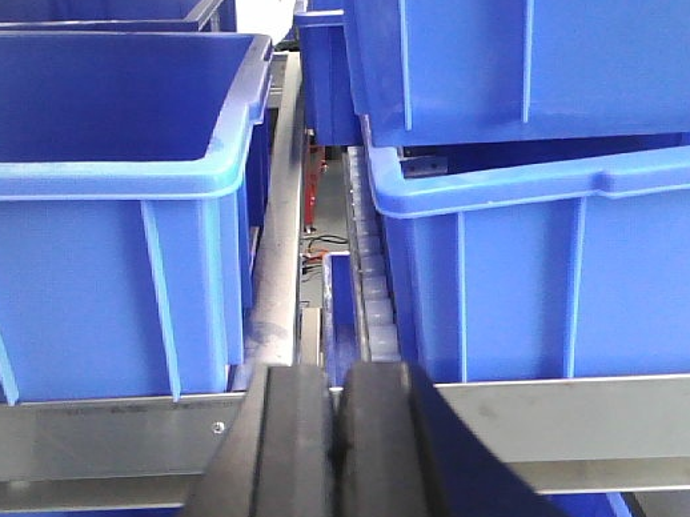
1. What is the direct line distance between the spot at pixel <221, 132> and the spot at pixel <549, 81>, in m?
It's about 0.191 m.
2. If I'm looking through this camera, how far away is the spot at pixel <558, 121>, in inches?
I'd say 15.3 in.
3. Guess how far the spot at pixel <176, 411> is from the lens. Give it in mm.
That's 405 mm.
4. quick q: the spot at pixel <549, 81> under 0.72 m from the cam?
yes
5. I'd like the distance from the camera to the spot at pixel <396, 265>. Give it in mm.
Maybe 420 mm.
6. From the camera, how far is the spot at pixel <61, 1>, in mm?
Close to 1094 mm.
